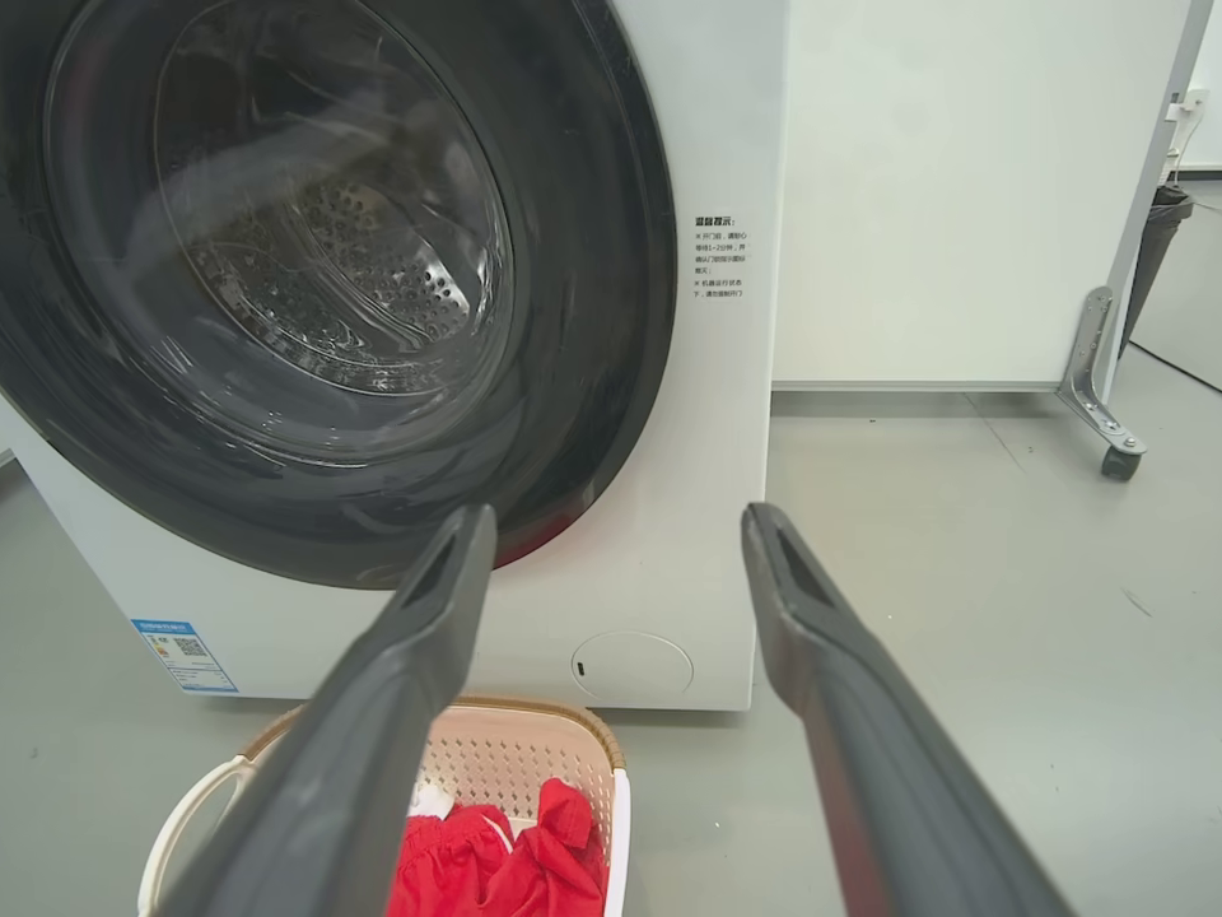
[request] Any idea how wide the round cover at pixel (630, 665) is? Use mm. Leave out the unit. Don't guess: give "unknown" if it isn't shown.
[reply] 105
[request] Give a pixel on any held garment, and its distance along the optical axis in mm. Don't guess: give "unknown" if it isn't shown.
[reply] unknown
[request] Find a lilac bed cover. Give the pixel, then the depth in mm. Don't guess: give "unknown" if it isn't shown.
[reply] unknown
